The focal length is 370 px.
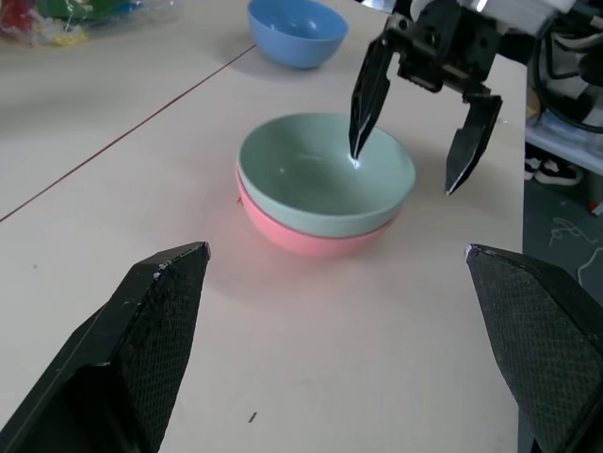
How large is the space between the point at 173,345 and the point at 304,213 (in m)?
0.161

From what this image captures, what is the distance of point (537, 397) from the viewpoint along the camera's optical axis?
0.071m

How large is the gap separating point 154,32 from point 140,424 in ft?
1.691

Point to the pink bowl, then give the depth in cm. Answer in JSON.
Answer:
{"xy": [316, 239], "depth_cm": 24.5}

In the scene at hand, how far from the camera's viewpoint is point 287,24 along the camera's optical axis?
491 millimetres

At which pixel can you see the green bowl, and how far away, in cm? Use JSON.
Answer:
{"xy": [325, 176], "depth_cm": 32.5}

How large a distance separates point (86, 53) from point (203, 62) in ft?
0.422

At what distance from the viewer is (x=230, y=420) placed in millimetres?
205

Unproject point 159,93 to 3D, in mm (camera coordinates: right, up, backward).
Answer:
(-149, 141, -387)

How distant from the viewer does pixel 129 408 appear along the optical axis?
6.1 centimetres

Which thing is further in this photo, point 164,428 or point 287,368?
point 287,368

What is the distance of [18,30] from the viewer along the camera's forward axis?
39.0 cm

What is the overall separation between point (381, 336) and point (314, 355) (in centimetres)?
5.0

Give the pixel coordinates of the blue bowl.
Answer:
(297,31)

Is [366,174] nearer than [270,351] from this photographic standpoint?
No

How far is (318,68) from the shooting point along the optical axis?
486 mm

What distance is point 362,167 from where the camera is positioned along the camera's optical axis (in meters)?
0.314

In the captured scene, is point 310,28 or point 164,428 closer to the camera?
point 164,428

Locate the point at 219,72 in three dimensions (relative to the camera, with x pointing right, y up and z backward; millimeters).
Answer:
(-96, 182, -431)

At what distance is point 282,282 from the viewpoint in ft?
0.876
